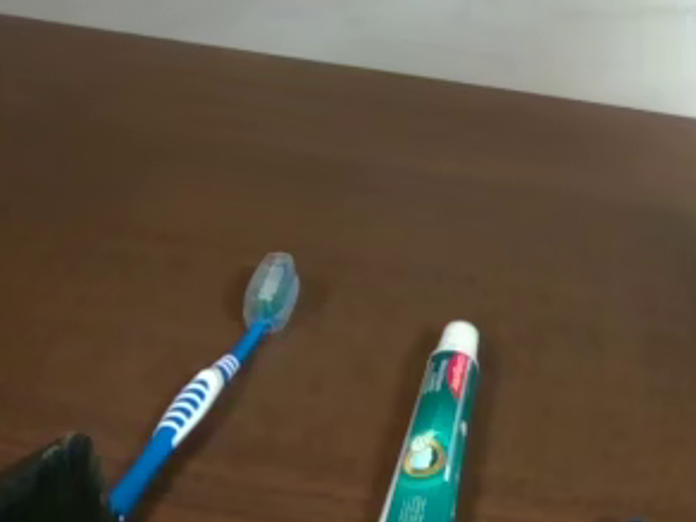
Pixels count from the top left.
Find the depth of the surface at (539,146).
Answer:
about 529 millimetres
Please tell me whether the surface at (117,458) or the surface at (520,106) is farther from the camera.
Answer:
the surface at (520,106)
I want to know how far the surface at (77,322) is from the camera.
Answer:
about 375 millimetres
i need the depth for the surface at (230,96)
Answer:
about 575 millimetres
